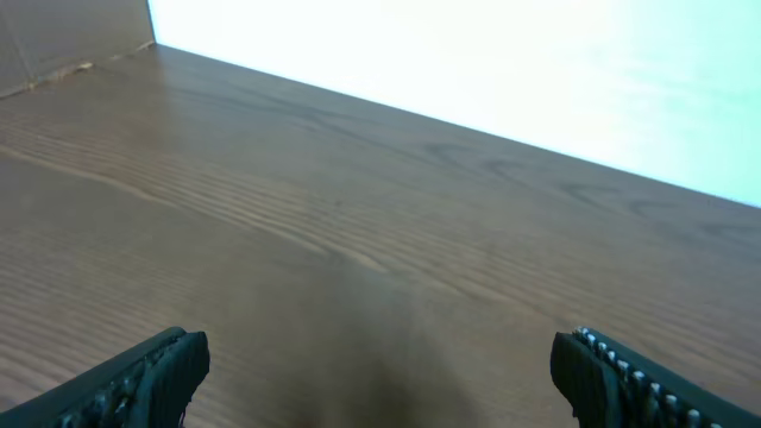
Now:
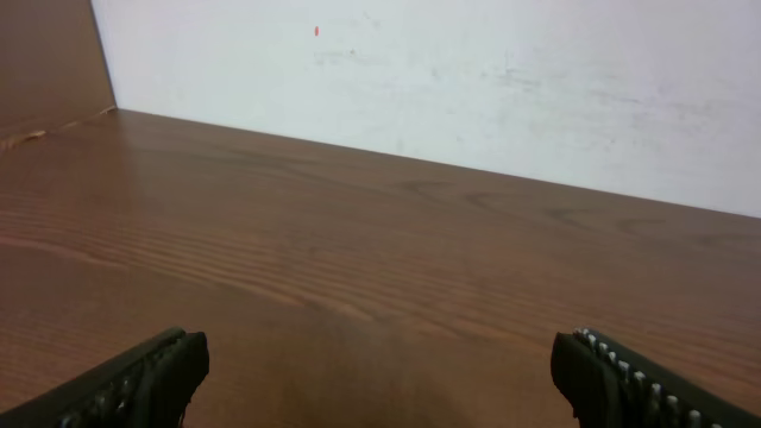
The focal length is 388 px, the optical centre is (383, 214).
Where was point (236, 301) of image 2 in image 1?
[270, 244]
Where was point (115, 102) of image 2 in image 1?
[154, 37]
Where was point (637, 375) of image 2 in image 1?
on the gripper
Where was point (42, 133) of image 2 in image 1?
[89, 65]
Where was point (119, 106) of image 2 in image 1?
[158, 41]
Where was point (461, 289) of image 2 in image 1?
[471, 253]
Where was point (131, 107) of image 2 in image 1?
[168, 43]
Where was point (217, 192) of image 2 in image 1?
[252, 139]
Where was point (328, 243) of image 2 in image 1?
[353, 198]
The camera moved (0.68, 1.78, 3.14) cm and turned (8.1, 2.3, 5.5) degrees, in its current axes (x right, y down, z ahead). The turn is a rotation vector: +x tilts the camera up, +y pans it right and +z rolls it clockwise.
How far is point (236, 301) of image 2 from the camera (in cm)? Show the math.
In image 1: (270, 244)
Lens distortion: small
With the camera's turn undone = (270, 244) rotated by (-8.1, -2.3, -5.5) degrees = (256, 313)
Shift in x = 256 - 236 = 20 px
Pixels from centre = 256 - 383 = -127 px
Depth = (focal length * move right - pixels from centre * move ahead) / shift = (388 * 0.68 - (-127) * 3.14) / 20 = (263.84 - (-398.78)) / 20 = 662.62 / 20 = 33.1 cm
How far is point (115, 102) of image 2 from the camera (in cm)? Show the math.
In image 1: (154, 37)
Lens distortion: small
With the camera's turn undone = (154, 37) rotated by (-8.1, -2.3, -5.5) degrees = (131, 118)
Shift in x = 131 - 115 = 16 px
Pixels from centre = 131 - 383 = -252 px
Depth = (focal length * move right - pixels from centre * move ahead) / shift = (388 * 0.68 - (-252) * 3.14) / 16 = (263.84 - (-791.28)) / 16 = 1055.12 / 16 = 65.9 cm
